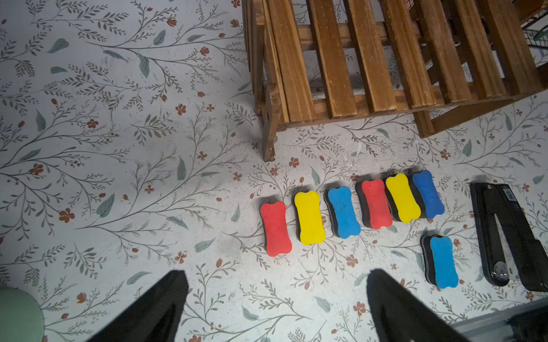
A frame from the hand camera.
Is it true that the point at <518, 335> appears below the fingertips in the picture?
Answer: Yes.
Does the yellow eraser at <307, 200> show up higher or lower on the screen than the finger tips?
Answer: The yellow eraser at <307, 200> is higher in the 2D image.
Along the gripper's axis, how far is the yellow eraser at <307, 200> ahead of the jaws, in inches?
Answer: About 6.8 inches along the axis.
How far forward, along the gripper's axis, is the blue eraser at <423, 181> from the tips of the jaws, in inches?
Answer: About 8.0 inches.
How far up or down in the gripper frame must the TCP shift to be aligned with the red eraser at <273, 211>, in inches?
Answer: The TCP, moving up or down in gripper coordinates to center on the red eraser at <273, 211>, needs to go 3.3 inches down.
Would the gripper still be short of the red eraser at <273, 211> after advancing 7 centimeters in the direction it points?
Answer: yes
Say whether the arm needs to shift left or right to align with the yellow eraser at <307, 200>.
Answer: That's right.
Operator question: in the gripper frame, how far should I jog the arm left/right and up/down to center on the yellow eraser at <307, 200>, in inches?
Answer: The gripper should go 1.9 inches to the right and 3.0 inches down.
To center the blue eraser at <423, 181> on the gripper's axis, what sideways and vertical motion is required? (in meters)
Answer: In the tool frame, pointing the fingers straight at the blue eraser at <423, 181> calls for a shift of 0.239 meters to the right and 0.064 meters down.
